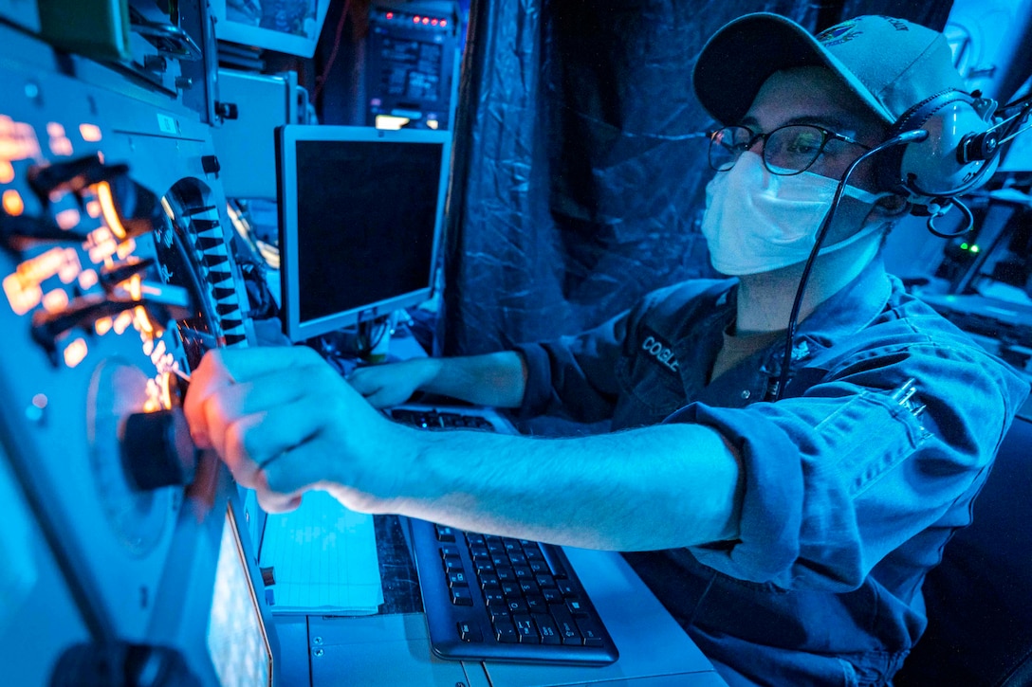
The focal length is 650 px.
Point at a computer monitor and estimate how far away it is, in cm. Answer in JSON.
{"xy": [357, 222], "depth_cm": 85.1}
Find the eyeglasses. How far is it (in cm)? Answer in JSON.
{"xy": [785, 149], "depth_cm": 68.7}
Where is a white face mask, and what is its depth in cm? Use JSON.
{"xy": [770, 216], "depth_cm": 69.3}
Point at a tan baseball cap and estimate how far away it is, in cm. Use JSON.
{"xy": [839, 47], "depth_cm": 66.1}
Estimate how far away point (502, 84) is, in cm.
100.3
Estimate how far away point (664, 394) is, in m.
0.832
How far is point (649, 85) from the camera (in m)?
1.054
